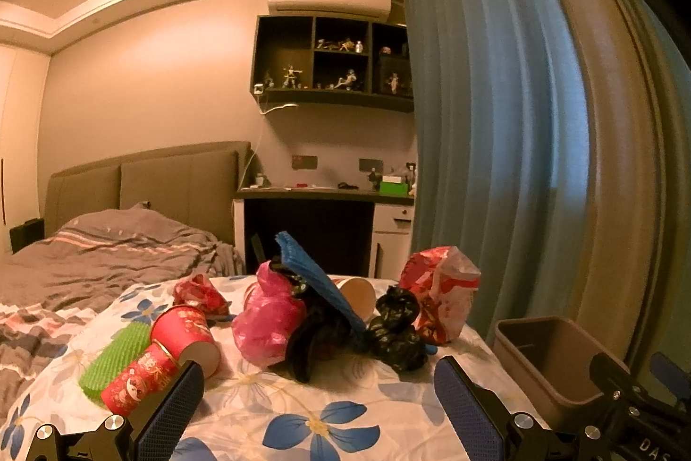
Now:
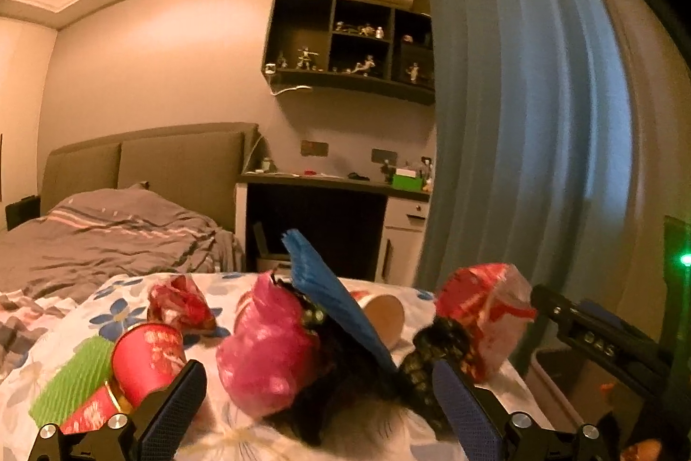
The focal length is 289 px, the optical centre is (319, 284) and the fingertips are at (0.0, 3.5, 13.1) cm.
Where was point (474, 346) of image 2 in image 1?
[433, 315]
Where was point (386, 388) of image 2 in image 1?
[359, 345]
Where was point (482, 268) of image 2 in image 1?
[430, 251]
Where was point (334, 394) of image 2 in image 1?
[315, 337]
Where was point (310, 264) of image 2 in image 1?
[294, 251]
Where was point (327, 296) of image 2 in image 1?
[306, 270]
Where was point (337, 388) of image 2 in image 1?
[316, 333]
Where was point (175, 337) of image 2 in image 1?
[200, 315]
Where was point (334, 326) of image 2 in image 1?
[314, 295]
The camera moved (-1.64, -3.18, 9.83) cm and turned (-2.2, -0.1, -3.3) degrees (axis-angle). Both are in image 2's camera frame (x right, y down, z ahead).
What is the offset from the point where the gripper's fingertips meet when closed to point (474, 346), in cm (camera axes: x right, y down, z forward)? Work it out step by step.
In image 1: (433, 315)
Lens distortion: too large to triangulate
Depth by eye ≈ 28.5 cm
Right of the camera ≈ 17.4 cm
Down from the camera ≈ 7.0 cm
Offset = (right, down, depth) − fingertips = (17.4, 7.0, 28.5) − (0.0, 3.5, 13.1) = (17.4, 3.5, 15.4) cm
Between the fingers? no
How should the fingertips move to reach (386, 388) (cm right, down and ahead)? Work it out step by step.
In image 1: (359, 345)
Lens distortion: too large to triangulate
Depth by eye ≈ 24.7 cm
Right of the camera ≈ 6.2 cm
Down from the camera ≈ 9.5 cm
Offset = (right, down, depth) − fingertips = (6.2, 9.5, 24.7) − (0.0, 3.5, 13.1) = (6.2, 6.0, 11.6) cm
Between the fingers? no
